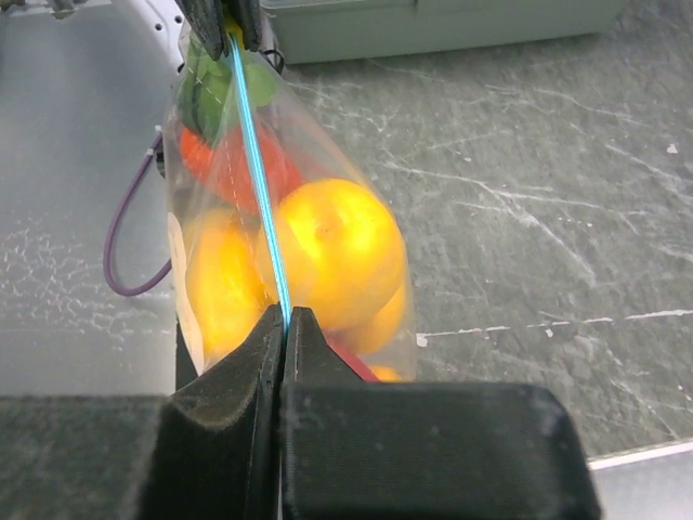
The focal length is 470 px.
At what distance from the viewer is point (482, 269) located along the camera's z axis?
49.9 cm

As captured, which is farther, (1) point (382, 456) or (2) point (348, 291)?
(2) point (348, 291)

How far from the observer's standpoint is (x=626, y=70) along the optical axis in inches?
22.74

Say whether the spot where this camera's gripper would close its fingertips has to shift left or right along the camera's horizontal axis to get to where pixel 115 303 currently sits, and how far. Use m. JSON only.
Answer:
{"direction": "left", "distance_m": 0.232}

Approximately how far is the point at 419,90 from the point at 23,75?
523mm

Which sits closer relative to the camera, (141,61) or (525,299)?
(525,299)

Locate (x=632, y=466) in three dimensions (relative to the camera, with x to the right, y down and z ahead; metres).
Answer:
(0.253, 0.183, 0.435)

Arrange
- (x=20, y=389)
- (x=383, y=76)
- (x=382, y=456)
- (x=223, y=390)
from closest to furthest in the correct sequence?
(x=382, y=456) < (x=223, y=390) < (x=20, y=389) < (x=383, y=76)

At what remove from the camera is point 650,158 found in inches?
21.20

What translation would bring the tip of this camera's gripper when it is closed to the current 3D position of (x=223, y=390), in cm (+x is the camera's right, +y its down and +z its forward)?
(-0.4, 0.4, -6.9)

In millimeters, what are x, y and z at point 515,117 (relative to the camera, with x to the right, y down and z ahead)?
(195, -165, 558)

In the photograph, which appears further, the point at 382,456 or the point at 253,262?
the point at 253,262

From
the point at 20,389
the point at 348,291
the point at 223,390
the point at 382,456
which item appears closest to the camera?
the point at 382,456

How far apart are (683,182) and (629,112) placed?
99 millimetres

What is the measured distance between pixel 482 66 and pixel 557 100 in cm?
9.6

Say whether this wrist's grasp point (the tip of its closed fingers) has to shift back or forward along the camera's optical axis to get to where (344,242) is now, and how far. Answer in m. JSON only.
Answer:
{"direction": "forward", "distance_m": 0.069}

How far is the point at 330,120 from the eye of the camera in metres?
0.561

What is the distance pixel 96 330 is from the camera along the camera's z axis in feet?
1.568

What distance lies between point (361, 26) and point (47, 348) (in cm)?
49.0

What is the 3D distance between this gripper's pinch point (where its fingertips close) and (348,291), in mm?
71

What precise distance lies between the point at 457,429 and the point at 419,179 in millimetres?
517

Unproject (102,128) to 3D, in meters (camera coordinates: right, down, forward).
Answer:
(-0.305, -0.164, 0.562)

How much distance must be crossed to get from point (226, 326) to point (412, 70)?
18.32 inches

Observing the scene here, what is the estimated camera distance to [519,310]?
484 mm

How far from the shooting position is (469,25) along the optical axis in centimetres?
54.2

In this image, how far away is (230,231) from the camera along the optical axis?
0.232 metres

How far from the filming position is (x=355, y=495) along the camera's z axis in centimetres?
3.0
